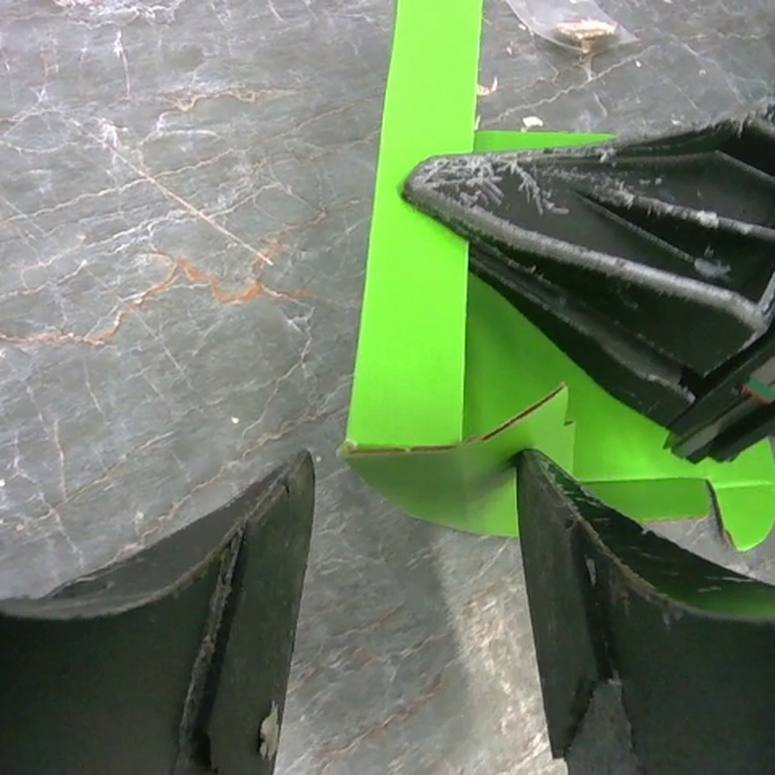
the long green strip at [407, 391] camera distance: 0.14 m
